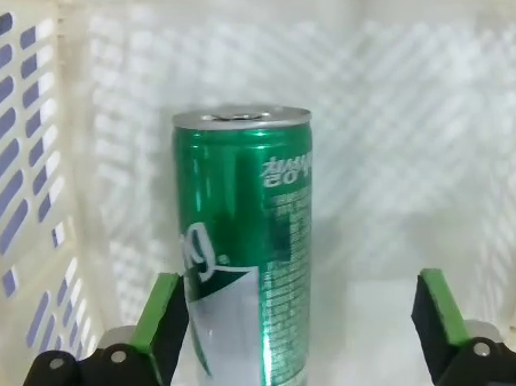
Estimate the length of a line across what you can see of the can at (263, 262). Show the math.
Real span ≈ 4.6 cm
Edges: (184, 262), (310, 262)
Span in the image = 310 - 184 = 126 px
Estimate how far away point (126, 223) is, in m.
0.185
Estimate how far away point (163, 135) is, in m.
0.176
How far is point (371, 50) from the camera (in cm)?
16.9
